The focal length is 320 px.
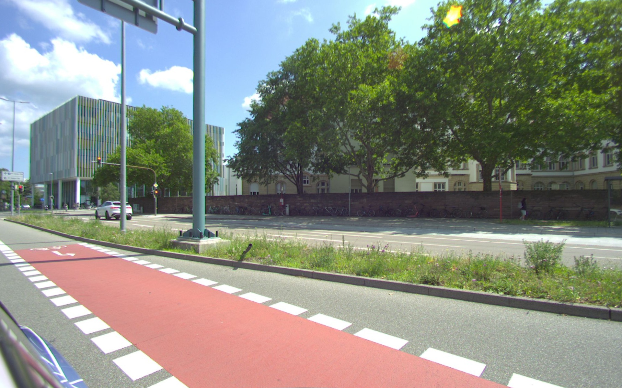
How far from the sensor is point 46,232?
15.5m

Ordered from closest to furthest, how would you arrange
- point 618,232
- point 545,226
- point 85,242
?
point 85,242 → point 618,232 → point 545,226

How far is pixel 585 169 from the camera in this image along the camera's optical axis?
53.6 metres

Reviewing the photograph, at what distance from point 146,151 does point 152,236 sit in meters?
38.8

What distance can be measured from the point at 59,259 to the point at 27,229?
44.6ft

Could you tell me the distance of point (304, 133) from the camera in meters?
26.4

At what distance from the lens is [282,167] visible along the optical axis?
133 ft

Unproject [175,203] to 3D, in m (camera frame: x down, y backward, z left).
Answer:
(1.48, -44.80, 18.14)

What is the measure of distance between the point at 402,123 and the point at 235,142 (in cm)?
1855

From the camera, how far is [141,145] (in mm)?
46335

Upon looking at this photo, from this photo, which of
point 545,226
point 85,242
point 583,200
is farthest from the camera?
point 583,200

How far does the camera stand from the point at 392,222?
2318cm

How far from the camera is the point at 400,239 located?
45.3ft

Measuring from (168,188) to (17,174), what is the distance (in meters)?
16.9

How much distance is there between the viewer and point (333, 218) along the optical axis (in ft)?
96.8

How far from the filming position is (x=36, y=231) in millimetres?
16303

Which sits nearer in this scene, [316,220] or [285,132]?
[316,220]

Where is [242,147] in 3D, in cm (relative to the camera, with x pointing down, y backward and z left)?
(-443, -3241, 635)

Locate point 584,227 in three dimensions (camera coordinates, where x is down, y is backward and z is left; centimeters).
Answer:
(174, -1661, -1431)

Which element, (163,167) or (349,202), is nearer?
(349,202)

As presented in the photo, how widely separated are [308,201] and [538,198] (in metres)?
19.3

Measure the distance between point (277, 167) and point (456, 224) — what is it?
19.8 m

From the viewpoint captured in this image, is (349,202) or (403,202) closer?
(403,202)
